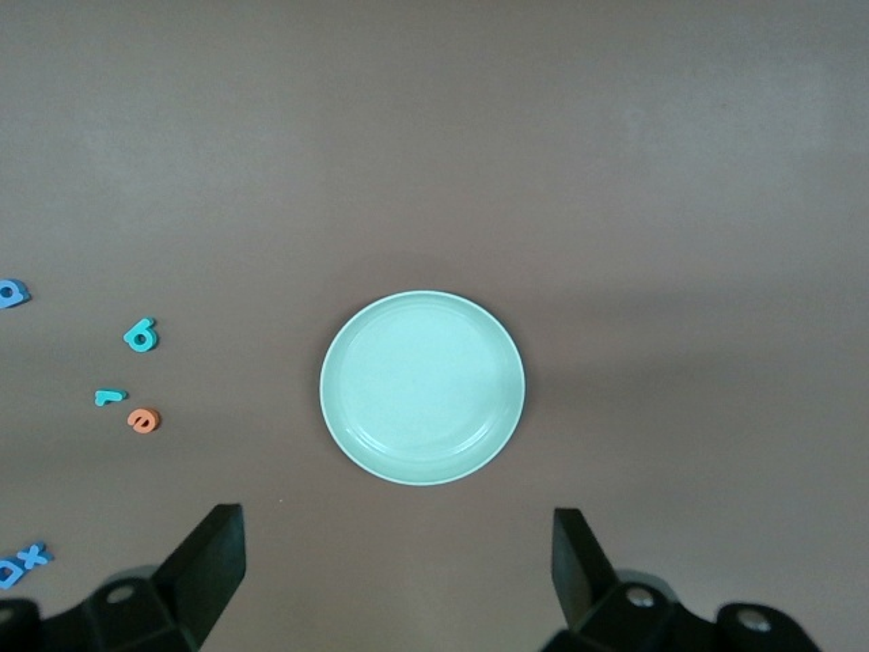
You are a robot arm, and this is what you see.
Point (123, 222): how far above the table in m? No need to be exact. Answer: Roughly 0.00 meters.
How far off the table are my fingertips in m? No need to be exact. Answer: Roughly 0.36 meters.
